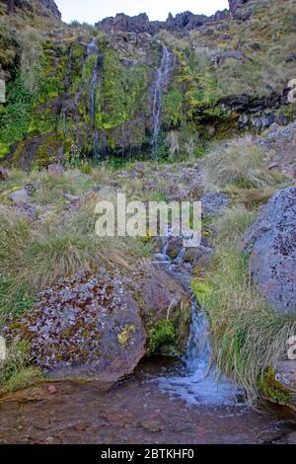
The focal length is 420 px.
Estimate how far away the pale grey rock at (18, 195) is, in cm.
616.2
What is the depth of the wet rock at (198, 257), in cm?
464.1
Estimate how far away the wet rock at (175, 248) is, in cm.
486.7
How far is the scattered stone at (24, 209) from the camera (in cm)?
519.9
